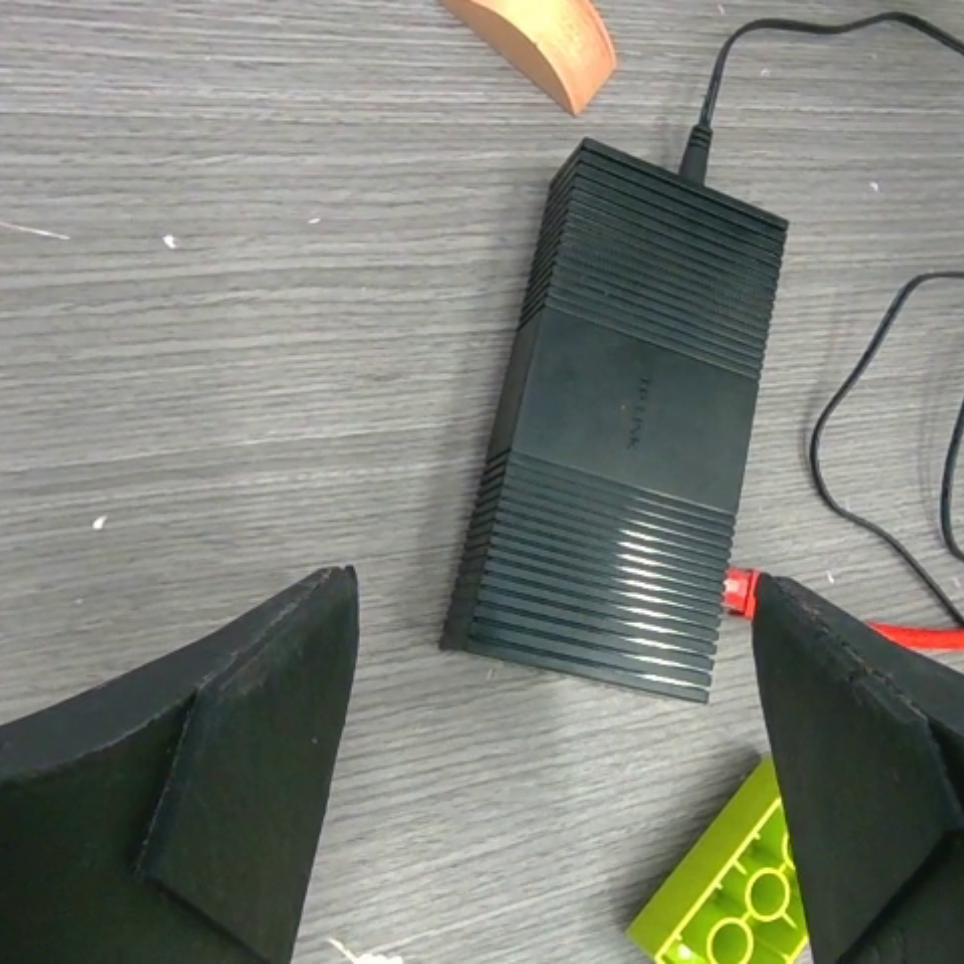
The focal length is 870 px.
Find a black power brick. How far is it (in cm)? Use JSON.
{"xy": [607, 503], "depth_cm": 21.7}
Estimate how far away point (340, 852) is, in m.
0.211
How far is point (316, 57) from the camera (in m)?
0.238
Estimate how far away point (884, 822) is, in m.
0.089
